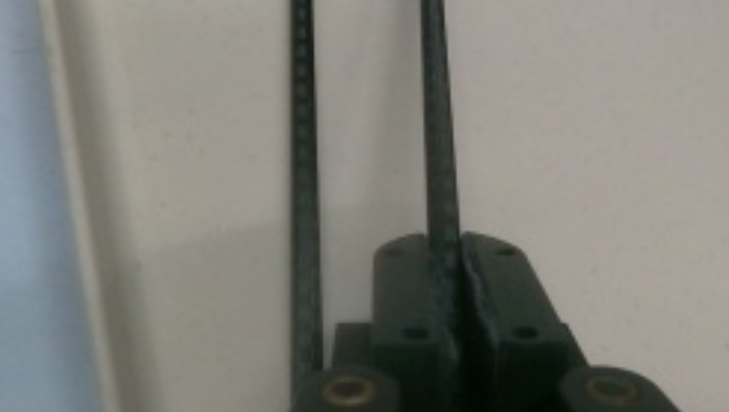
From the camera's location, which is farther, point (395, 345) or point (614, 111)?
point (614, 111)

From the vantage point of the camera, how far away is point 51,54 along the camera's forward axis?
128mm

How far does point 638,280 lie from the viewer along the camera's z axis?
143mm

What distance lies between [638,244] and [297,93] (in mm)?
85

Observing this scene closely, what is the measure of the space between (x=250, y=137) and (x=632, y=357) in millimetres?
93

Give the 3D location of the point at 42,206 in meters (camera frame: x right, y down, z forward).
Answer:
(-0.058, 0.000, 0.118)

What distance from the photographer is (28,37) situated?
13.0 cm

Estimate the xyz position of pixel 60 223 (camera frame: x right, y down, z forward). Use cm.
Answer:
(-5.5, 0.3, 11.7)

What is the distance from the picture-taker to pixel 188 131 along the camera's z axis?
12.9cm

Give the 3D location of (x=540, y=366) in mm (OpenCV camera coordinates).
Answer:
(21, 19, 74)

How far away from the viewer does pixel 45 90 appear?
0.13 metres

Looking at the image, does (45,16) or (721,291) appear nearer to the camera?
(45,16)

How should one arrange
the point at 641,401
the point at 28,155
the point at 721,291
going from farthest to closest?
the point at 721,291 > the point at 28,155 > the point at 641,401

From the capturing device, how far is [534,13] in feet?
0.55

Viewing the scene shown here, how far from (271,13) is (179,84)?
28 millimetres

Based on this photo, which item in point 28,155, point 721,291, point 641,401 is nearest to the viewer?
point 641,401

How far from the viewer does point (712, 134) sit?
168mm

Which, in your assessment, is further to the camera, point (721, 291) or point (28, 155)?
point (721, 291)

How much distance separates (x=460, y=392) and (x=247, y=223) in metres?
0.06

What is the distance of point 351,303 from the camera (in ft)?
0.40

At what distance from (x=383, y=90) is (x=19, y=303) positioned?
0.08 metres

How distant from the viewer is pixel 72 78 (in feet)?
0.41

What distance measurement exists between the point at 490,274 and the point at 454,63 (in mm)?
77
